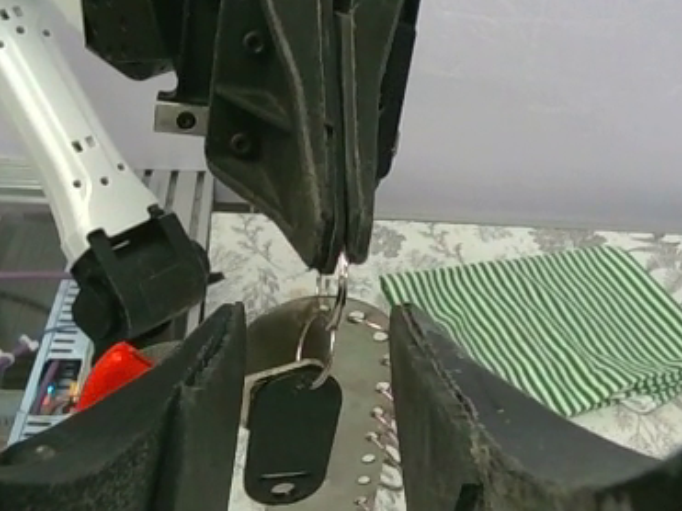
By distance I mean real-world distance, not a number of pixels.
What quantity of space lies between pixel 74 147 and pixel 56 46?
76 mm

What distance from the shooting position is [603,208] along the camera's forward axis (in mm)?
902

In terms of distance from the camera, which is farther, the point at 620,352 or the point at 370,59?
the point at 620,352

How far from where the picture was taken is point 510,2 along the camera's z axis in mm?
725

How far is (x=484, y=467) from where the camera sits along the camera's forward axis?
71mm

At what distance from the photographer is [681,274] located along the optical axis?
787mm

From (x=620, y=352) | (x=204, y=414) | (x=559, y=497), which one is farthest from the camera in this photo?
(x=620, y=352)

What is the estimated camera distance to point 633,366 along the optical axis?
2.114 ft

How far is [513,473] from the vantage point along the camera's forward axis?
2.56 inches

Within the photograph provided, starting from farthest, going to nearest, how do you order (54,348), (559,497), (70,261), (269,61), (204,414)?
(54,348) > (70,261) > (269,61) > (204,414) > (559,497)

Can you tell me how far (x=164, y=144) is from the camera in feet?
2.605

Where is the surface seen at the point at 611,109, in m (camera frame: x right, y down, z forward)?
(0.305, -0.166, 0.814)

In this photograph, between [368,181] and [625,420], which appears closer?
[368,181]

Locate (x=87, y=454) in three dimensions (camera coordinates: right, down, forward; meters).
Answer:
(-0.026, 0.021, 0.074)

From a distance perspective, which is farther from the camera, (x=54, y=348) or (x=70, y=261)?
(x=54, y=348)

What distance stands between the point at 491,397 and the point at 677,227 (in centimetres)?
93.4

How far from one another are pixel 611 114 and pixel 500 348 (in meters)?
0.337

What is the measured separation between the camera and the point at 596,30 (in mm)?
752

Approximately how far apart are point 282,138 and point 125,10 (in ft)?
0.550

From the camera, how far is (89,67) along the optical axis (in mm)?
731

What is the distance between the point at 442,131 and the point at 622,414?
35.9 centimetres

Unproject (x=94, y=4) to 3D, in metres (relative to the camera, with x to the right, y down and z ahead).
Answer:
(-0.116, -0.119, 0.332)

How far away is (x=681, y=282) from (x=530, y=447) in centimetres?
78.1
